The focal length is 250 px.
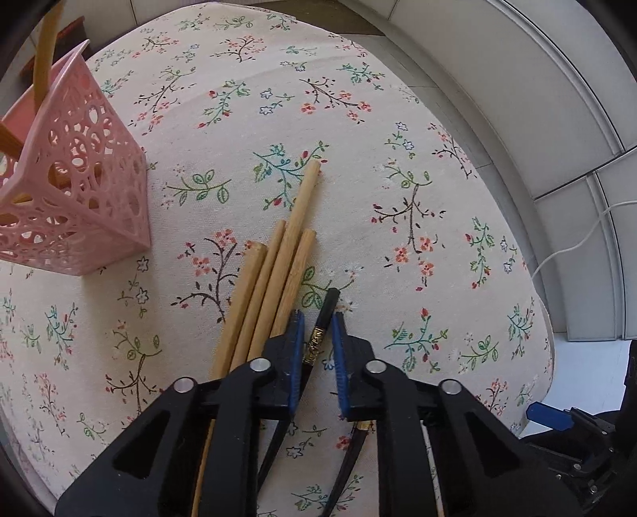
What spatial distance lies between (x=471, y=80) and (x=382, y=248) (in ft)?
2.19

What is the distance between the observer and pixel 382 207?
5.70 inches

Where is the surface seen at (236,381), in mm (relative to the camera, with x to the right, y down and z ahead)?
(-25, 37, 65)

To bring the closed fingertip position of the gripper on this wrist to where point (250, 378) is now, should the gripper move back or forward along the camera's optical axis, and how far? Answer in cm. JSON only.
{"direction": "back", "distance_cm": 6.3}

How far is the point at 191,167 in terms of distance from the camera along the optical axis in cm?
13.0

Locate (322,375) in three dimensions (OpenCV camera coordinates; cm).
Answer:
(0.2, 6.2, 12.2)

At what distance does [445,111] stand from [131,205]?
0.76m

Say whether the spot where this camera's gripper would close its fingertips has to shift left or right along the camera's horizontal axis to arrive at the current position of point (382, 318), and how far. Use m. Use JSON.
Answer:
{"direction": "right", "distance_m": 0.037}

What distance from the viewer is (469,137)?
1.777 feet

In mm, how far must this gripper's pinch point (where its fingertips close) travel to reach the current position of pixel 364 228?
60

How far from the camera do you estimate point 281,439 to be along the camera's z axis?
0.360 ft

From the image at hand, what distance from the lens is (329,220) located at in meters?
0.14

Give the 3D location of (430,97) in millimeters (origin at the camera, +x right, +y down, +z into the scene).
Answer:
(329, -476, 547)

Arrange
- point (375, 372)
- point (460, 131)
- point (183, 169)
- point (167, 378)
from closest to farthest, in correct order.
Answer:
point (375, 372) < point (167, 378) < point (183, 169) < point (460, 131)

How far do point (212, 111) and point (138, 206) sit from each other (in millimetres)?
86

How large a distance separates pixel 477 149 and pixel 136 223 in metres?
0.76

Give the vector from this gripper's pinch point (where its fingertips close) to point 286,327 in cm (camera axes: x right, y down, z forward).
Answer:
(-1.6, -0.1, -1.1)

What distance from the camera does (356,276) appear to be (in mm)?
135

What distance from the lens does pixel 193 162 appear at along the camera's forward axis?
131 millimetres

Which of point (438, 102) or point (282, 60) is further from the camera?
point (438, 102)

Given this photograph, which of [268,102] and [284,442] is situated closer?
[284,442]

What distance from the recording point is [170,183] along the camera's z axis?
0.13 metres

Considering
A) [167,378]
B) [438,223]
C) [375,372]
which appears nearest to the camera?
[375,372]

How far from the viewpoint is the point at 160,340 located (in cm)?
11.0

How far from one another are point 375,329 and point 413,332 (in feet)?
0.08

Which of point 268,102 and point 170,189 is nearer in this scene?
point 170,189

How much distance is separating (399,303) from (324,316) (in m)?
0.05
